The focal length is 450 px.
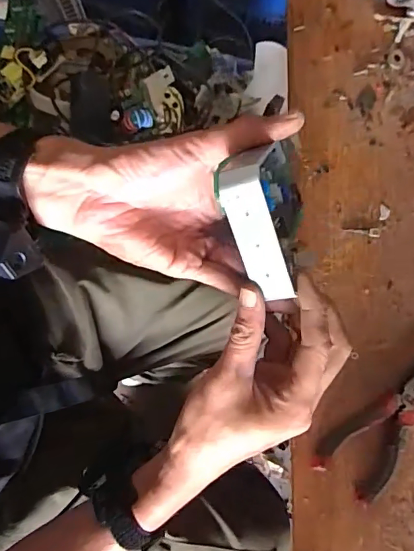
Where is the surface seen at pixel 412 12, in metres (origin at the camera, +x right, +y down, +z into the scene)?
(0.208, -0.263, 0.513)

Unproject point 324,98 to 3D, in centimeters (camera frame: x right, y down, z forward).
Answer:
(11.6, -17.2, 48.7)

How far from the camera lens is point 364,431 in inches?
14.79

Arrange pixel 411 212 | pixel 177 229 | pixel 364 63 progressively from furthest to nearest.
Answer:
1. pixel 364 63
2. pixel 411 212
3. pixel 177 229

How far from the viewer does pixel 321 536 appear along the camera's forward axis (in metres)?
0.357

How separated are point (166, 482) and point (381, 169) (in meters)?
0.357

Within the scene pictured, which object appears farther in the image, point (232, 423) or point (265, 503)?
point (265, 503)

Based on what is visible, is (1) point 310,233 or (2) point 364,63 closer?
(1) point 310,233

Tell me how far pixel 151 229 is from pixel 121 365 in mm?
314

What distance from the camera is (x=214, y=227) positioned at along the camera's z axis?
1.107 feet

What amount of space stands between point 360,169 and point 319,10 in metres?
0.183

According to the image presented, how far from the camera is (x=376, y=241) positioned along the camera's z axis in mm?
441

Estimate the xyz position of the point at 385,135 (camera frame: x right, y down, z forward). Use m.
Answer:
(0.175, -0.133, 0.477)

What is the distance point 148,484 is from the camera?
29.8 cm

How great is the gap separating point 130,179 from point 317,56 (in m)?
0.312

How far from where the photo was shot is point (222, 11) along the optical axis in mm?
1194

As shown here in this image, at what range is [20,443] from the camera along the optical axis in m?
0.461

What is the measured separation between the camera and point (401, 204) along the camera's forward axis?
455 millimetres

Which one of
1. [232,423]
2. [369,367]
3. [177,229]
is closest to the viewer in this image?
[232,423]

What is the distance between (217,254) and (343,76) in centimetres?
28.0

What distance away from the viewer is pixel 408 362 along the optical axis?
403 millimetres

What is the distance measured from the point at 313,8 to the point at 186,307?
35.0cm

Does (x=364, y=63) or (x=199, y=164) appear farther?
(x=364, y=63)
